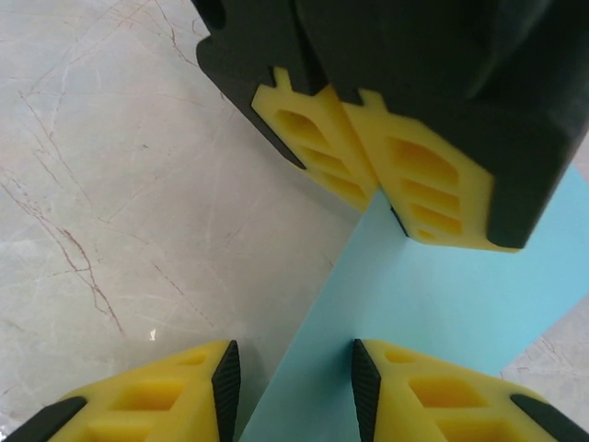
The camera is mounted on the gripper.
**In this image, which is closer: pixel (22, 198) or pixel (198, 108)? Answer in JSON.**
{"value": "pixel (22, 198)"}

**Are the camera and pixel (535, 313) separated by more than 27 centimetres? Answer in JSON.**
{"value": false}

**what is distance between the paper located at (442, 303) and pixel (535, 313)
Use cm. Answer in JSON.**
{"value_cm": 4.5}

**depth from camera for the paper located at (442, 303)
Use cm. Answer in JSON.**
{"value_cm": 11.7}

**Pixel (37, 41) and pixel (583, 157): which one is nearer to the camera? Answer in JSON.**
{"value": "pixel (37, 41)"}

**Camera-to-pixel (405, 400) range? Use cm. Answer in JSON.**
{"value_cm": 6.0}

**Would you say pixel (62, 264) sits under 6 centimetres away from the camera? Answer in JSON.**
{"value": false}

